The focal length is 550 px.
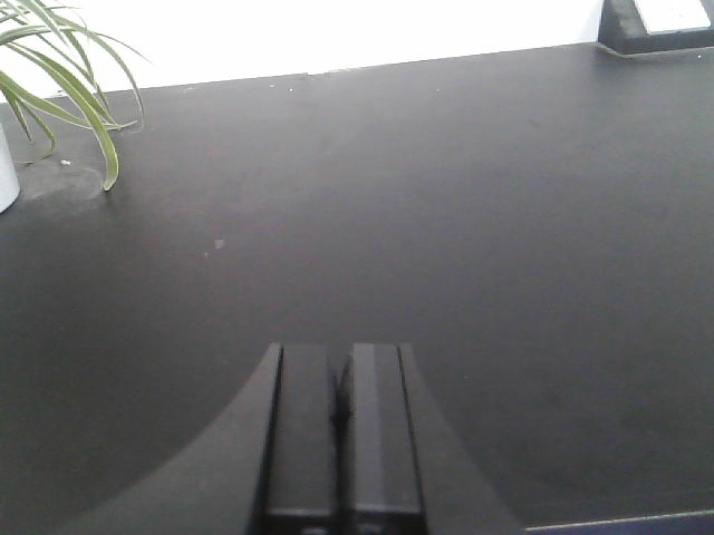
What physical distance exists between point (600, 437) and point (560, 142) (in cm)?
36.1

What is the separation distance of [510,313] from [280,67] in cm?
61.0

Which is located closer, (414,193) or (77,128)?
(414,193)

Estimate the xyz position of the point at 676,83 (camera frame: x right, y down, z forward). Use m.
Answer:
(0.397, -0.191, 0.663)

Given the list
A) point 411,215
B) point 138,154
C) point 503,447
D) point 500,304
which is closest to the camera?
point 503,447

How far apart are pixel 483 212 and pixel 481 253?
0.203 ft

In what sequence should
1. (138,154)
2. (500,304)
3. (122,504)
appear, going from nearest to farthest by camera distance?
(122,504)
(500,304)
(138,154)

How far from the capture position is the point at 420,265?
15.86 inches

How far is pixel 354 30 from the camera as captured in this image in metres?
0.823

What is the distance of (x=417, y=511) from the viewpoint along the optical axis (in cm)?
7.3

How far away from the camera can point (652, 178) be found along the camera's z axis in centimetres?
47.5

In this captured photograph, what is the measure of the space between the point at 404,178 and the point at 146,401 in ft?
1.014

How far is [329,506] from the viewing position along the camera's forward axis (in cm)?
7.7

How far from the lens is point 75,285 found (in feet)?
1.392

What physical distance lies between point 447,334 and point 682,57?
640 mm

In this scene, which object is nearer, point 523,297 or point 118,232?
point 523,297

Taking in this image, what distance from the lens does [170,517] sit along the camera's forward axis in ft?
0.218

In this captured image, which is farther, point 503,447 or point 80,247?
point 80,247

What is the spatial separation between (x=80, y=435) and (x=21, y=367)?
0.277 feet

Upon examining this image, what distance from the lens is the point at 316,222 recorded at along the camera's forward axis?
0.472m

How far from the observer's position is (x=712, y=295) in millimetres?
344

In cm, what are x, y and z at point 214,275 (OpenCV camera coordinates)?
(-9.8, 2.5, 41.8)

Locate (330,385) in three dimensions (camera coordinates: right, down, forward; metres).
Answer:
(-0.003, 0.027, 0.103)
